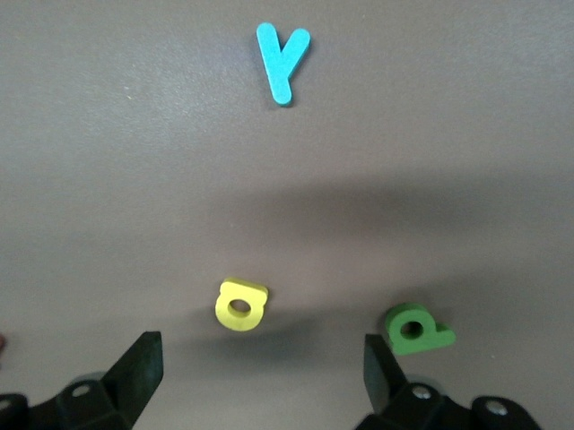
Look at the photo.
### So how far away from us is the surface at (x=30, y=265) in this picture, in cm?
18.2 cm

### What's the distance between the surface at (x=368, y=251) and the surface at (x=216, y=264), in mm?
78 mm

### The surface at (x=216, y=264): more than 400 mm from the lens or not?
nope

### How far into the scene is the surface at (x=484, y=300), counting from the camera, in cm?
17.9 cm

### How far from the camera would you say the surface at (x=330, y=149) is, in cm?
16.7 cm

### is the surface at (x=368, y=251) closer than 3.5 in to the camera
nope

